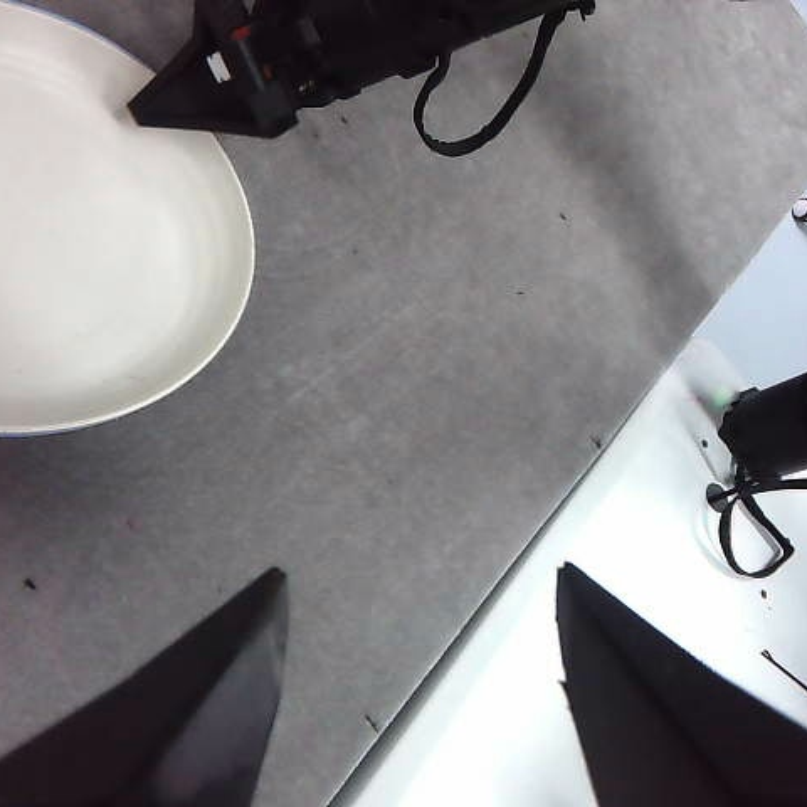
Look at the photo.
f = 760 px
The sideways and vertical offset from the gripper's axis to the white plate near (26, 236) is 17.0 centimetres left and 2.4 centimetres up.
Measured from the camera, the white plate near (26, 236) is 32.5 centimetres away.
